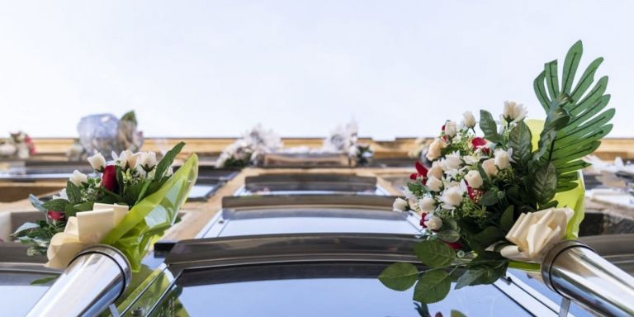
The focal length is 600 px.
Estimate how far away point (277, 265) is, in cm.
130.0
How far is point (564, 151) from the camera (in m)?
0.957
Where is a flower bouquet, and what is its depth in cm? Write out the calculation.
Position in the image: (503, 185)
Edge pixels: (404, 289), (602, 59)
Size in pixels = √((602 - 404)² + (289 - 59)²) = 303 px
Actual size ≈ 48.8 cm
Distance = focal length · actual size / size in pixels = 600 · 48.8 / 303 = 96.6 cm
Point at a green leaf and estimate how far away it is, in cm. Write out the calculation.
Position in the image: (578, 114)
Edge pixels: (563, 190), (579, 41)
Size in pixels = √((579 - 563)² + (190 - 41)²) = 150 px
Actual size ≈ 23.6 cm
Distance = focal length · actual size / size in pixels = 600 · 23.6 / 150 = 94.4 cm
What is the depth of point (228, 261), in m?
1.306
